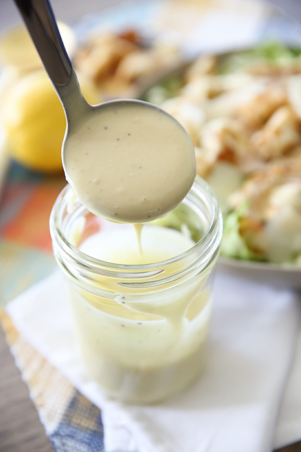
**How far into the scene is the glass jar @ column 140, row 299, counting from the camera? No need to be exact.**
about 29 centimeters

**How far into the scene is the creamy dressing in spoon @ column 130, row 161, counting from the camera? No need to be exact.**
about 28 centimeters

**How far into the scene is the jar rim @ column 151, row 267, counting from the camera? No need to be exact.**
about 28 centimeters

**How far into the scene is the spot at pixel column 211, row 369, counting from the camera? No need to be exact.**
about 35 centimeters

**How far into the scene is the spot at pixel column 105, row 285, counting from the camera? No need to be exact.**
about 29 centimeters

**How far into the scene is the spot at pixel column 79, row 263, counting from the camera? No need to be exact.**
about 29 centimeters

